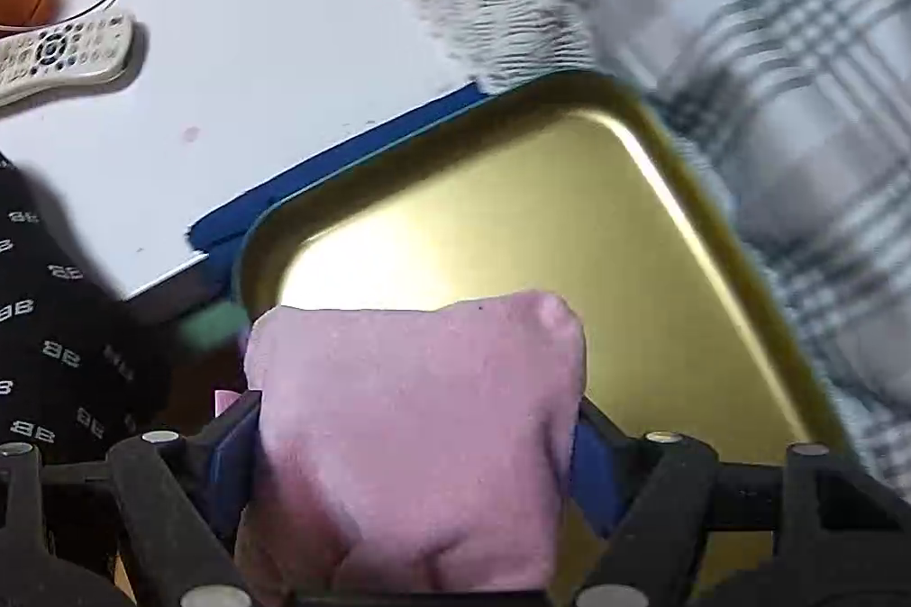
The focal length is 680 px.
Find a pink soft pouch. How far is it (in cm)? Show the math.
Position in the image: (412, 428)
Opposite edges: (260, 457), (573, 438)
Size in the image = √((573 - 260)² + (457 - 438)²) = 314 px
True size ≈ 5.8 cm
Distance = focal length × true size / size in the image = 680 × 5.8 / 314 = 12.6 cm
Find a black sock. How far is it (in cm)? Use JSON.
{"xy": [33, 311], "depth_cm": 27.4}
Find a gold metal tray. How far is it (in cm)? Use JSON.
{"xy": [502, 203], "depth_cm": 30.8}
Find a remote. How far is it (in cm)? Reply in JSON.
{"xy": [33, 63], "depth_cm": 36.6}
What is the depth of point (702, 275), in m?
0.28
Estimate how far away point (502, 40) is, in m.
0.33
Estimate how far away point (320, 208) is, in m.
0.31
